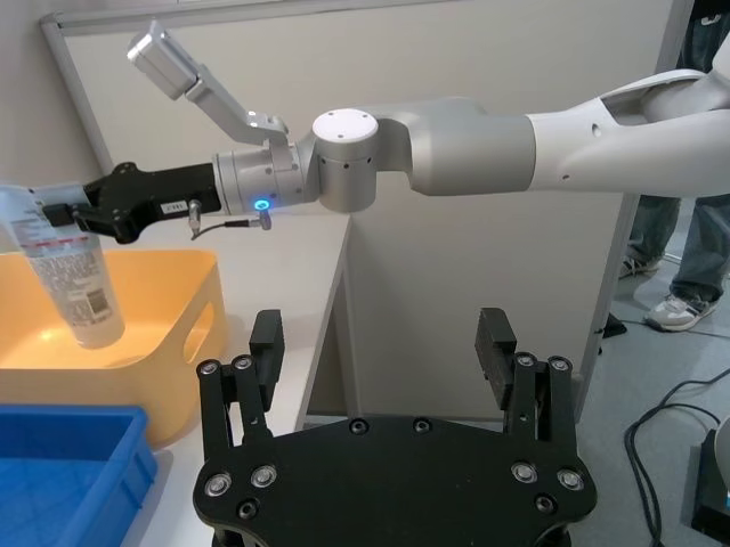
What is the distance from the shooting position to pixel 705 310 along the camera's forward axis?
1.596 metres

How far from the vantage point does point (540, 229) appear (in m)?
0.870

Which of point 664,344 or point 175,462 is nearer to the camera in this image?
point 175,462

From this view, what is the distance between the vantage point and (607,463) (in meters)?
1.188

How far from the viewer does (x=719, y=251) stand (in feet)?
4.784

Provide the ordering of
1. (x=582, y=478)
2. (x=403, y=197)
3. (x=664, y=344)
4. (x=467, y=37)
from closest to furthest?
(x=582, y=478), (x=467, y=37), (x=403, y=197), (x=664, y=344)

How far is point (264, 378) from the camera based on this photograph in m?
0.153

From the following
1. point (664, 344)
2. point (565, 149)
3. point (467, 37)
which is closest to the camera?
point (565, 149)

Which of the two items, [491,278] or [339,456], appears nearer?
[339,456]

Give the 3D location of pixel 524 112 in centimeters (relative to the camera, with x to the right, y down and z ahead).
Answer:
(26.6, -26.8, 74.0)

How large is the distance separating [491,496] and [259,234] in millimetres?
778

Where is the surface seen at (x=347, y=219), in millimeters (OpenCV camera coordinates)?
(-33, -107, 885)

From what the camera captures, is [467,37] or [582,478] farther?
[467,37]

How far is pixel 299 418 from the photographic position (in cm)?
49.3

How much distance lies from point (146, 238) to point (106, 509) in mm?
585

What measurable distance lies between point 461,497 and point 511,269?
2.845ft

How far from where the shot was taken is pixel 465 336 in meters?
1.036

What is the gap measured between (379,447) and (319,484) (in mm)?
19

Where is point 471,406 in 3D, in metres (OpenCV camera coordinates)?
(0.282, 0.346, 1.170)

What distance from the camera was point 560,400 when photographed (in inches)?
5.55

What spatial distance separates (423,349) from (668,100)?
0.765 m

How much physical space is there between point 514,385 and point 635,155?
32.0cm

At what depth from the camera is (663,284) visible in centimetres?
188.5
